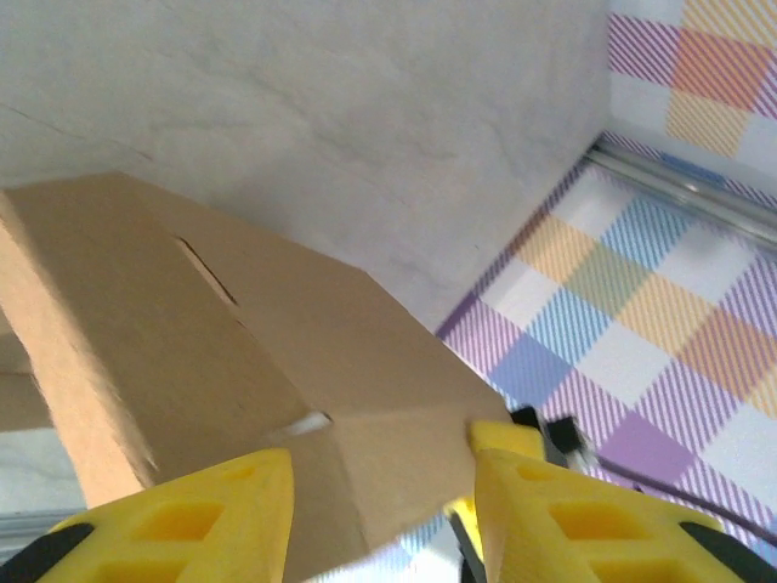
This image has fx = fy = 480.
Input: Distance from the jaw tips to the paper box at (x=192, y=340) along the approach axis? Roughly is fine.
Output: Roughly 57 mm.
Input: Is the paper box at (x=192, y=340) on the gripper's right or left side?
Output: Left, judging by the image.
